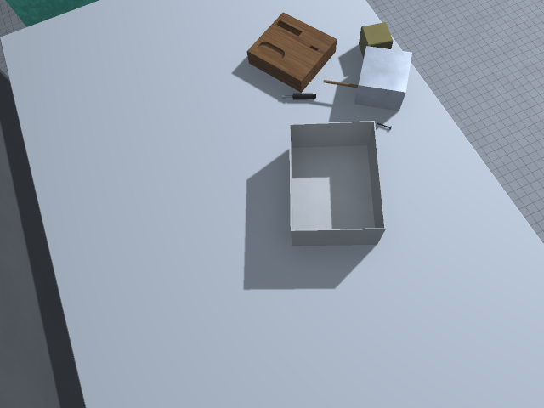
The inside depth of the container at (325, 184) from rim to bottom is 2.5 in.
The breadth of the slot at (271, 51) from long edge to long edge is 1.0 in.
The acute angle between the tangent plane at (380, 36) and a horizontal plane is 0°.
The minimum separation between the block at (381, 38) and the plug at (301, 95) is 4.1 in.
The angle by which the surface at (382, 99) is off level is 90°.
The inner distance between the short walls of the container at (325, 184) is 6.1 in.
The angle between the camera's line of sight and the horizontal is 68°.
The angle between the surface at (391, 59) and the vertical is 90°.
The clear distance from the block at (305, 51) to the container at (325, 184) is 4.0 in.
